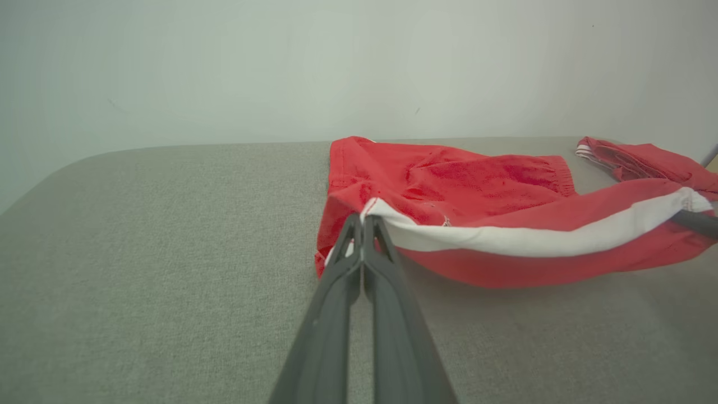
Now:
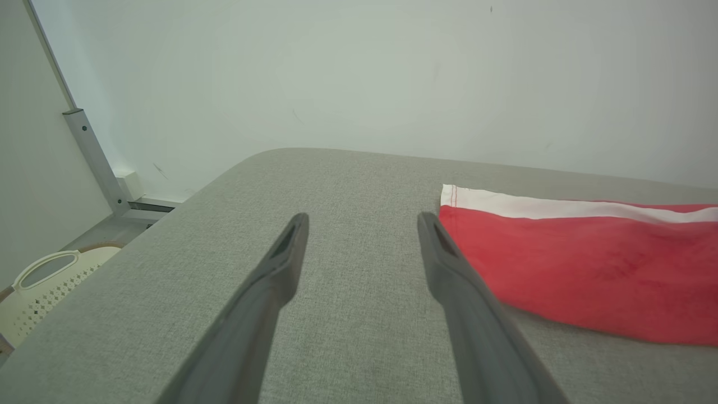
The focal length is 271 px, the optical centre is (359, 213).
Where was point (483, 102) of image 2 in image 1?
[345, 70]
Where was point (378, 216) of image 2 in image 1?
[225, 247]
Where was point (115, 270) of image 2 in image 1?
out of view
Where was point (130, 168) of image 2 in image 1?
out of view
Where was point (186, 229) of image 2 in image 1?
out of view
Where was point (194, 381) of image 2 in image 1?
on the gripper
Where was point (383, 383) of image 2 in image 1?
out of view
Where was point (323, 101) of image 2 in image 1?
[150, 81]
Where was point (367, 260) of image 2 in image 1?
[210, 320]
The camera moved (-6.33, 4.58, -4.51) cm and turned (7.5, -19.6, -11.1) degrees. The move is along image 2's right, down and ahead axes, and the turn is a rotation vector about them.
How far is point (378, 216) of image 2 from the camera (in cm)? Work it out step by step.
Match in image 1: (225, 247)
Lens distortion: small
Without the rotation = (225, 247) rotated by (-7.5, 19.6, 11.1) degrees = (318, 263)
Parallax in x = 318 − 378 = -60 px
Pixels from centre = 318 − 359 = -41 px
Depth = (focal length × move right − pixels from centre × move ahead) ÷ parallax = (271 × (-6.33) − (-41) × (-4.51)) ÷ (-60) = (-1715.43 − 184.91) ÷ (-60) = -1900.34 ÷ (-60) = 31.7 cm
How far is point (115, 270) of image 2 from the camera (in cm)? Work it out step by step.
Match in image 1: out of view, so can't triangulate
Depth by eye ≈ 26.2 cm
